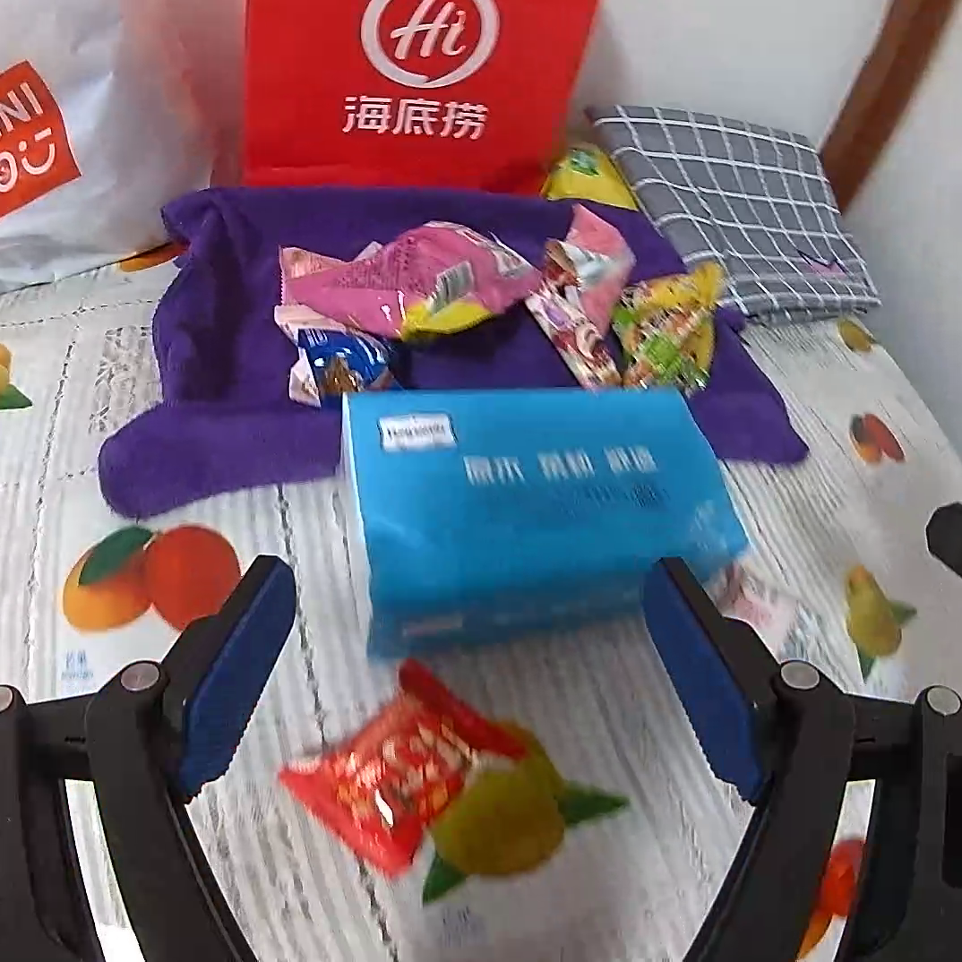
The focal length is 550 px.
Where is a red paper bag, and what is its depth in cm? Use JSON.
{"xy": [423, 1], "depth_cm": 25.8}
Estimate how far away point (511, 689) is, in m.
0.200
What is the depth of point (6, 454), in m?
0.206
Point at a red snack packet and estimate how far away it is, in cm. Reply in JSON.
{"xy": [378, 790], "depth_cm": 14.8}
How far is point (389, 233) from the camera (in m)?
0.365
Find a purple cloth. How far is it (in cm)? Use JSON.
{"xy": [223, 425], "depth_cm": 20.9}
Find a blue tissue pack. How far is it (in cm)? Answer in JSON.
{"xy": [502, 515], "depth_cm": 18.2}
